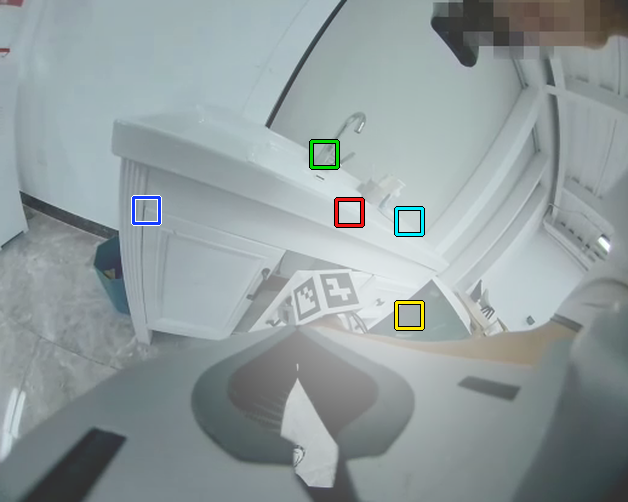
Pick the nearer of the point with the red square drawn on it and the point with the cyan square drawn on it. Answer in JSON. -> {"answer": "point with the red square drawn on it"}
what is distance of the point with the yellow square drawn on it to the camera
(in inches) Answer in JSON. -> {"answer_in": 39.9}
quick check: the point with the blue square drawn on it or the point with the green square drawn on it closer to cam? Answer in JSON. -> {"answer": "point with the blue square drawn on it"}
